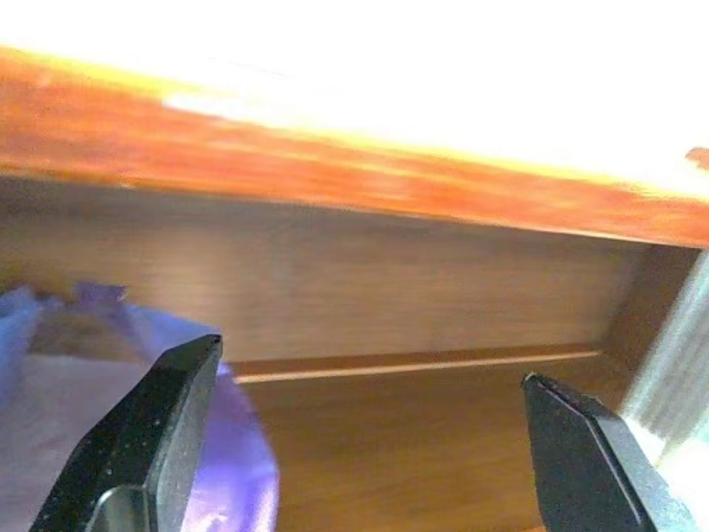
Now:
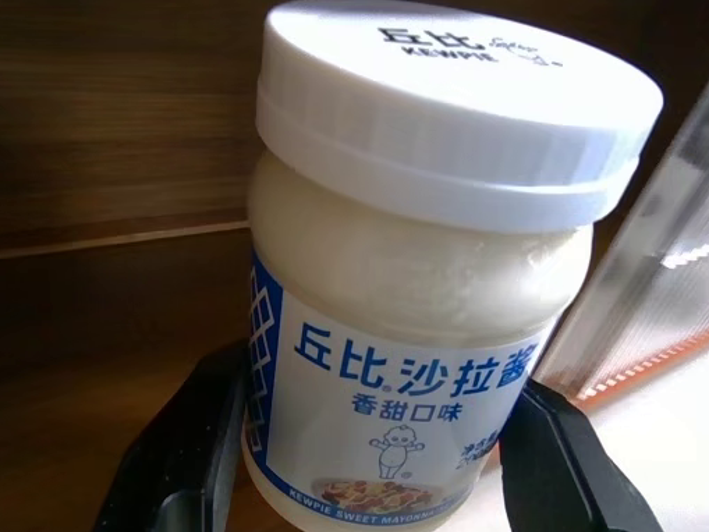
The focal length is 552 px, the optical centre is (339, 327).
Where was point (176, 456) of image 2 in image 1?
on the gripper
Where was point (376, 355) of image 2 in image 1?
out of view
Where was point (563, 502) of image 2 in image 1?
on the gripper
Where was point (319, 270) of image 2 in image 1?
out of view
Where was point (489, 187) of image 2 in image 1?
out of view
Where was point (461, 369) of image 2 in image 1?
out of view
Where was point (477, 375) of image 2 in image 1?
out of view
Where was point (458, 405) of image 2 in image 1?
out of view
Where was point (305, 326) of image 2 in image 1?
out of view
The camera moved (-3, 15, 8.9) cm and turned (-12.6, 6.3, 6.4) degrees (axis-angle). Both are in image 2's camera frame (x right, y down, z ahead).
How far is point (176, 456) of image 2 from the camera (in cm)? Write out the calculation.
Same point in image 1: it moves with the camera, so can't triangulate
Depth ≈ 7.4 cm
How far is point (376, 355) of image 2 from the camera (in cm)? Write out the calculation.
Same point in image 1: out of view, so can't triangulate
Depth ≈ 7.3 cm
